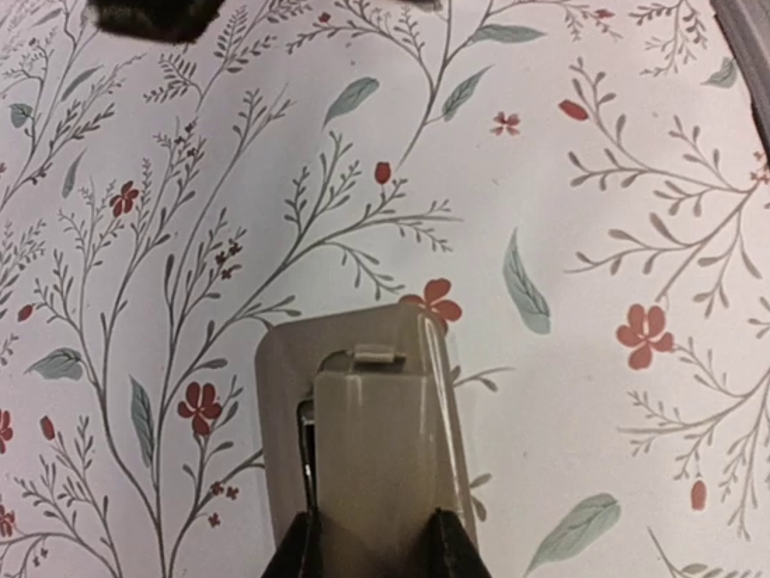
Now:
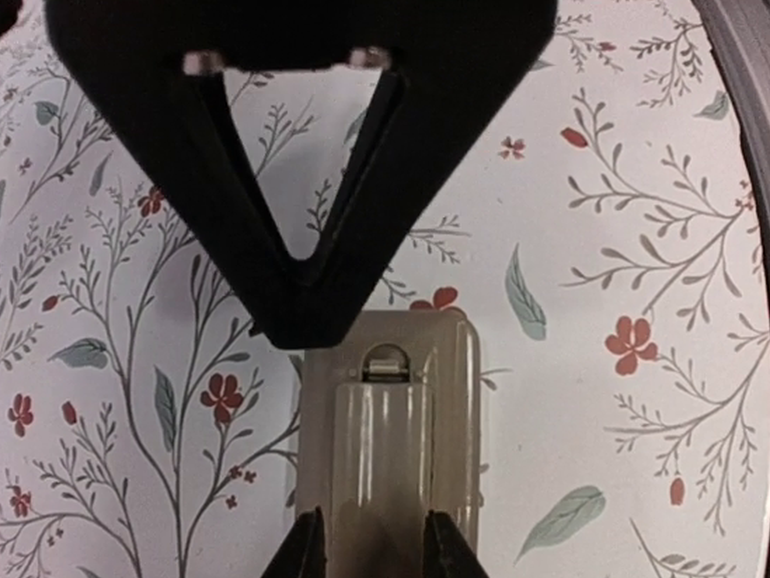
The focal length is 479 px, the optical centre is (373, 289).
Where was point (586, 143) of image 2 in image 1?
[587, 116]
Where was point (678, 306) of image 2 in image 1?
[694, 291]
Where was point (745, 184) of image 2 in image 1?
[759, 155]
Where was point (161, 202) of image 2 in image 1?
[133, 200]
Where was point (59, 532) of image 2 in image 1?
[44, 552]
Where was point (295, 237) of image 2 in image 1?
[272, 230]
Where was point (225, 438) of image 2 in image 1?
[204, 451]
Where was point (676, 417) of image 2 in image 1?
[696, 413]
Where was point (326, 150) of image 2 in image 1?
[304, 136]
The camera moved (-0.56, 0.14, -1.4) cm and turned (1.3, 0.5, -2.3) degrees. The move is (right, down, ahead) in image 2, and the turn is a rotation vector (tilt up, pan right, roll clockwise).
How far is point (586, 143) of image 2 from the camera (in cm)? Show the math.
Same point in image 1: (587, 116)
Lens distortion: too large to triangulate
Estimated depth ≈ 16.2 cm
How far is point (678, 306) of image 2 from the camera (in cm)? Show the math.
Same point in image 1: (694, 291)
Lens distortion: too large to triangulate
Estimated depth ≈ 13.7 cm
